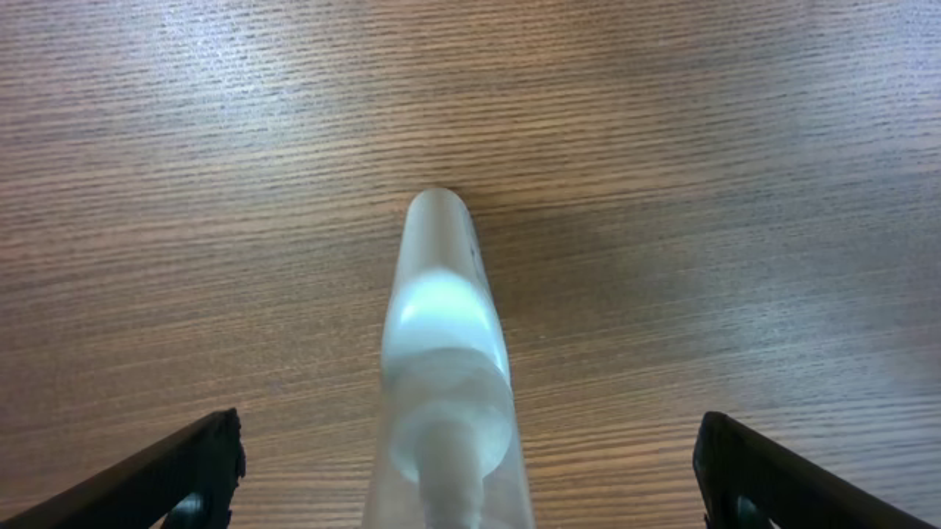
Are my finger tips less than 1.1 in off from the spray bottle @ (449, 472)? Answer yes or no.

Yes.

